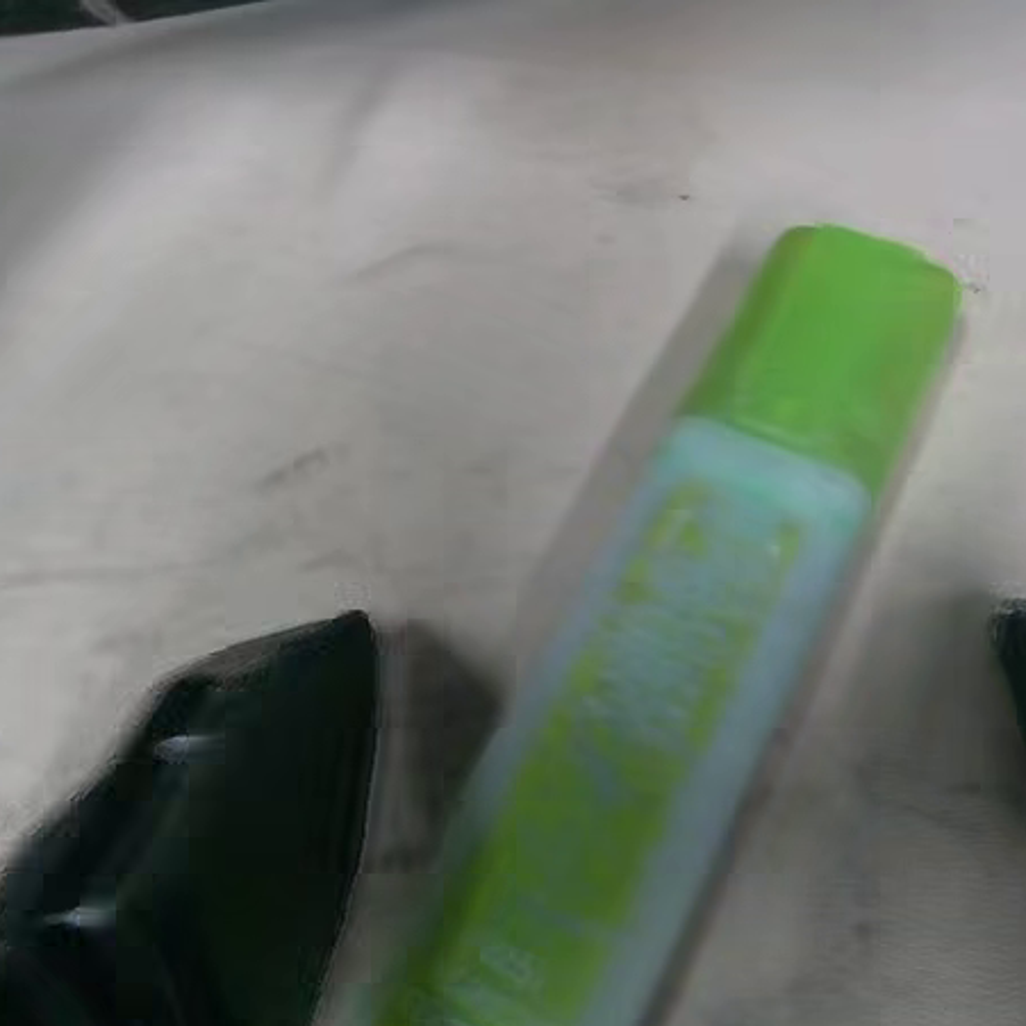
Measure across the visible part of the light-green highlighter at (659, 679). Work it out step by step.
Real span ~ 2.4 cm
Edge pixels: (558, 632), (773, 732)
Span in the image = sqrt((773 - 558)**2 + (732 - 632)**2) = 237 px
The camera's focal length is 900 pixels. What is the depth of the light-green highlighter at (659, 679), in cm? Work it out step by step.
Depth = focal length * real span / span in the image = 900 * 2.4 / 237 = 9.1 cm
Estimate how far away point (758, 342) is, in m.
0.107
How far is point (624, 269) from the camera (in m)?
0.131
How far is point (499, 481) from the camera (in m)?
0.116
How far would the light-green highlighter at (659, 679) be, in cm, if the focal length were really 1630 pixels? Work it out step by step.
Depth = focal length * real span / span in the image = 1630 * 2.4 / 237 = 16.5 cm
